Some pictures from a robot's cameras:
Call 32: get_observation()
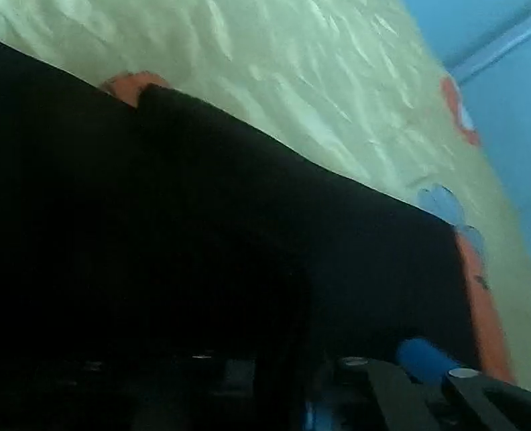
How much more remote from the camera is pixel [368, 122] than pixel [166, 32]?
Looks like 113 mm.
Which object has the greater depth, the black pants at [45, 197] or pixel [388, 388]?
The black pants at [45, 197] is farther.
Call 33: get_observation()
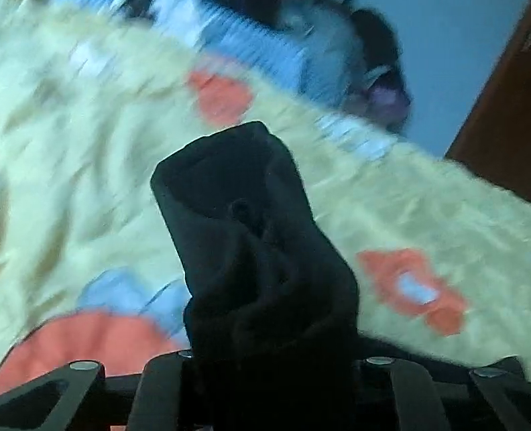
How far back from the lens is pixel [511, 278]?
Somewhere near 459 mm.
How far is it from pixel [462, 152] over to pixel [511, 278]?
Just about 2157 mm.
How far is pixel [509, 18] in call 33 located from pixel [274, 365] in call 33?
Roughly 2611 mm.
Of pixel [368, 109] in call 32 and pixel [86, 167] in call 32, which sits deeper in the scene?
Pixel [368, 109] in call 32 sits farther back.
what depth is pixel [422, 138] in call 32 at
I'd say 380 mm.
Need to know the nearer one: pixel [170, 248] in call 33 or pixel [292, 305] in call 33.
Pixel [292, 305] in call 33 is the nearer one.
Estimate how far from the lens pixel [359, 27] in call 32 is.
Pixel [359, 27] in call 32 sits about 391 mm away.
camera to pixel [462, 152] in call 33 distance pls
Depth: 2436 mm.
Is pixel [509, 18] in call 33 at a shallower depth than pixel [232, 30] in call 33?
no
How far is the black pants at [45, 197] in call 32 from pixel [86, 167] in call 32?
approx 17 mm
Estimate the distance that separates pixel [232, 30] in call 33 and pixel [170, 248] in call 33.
773 mm
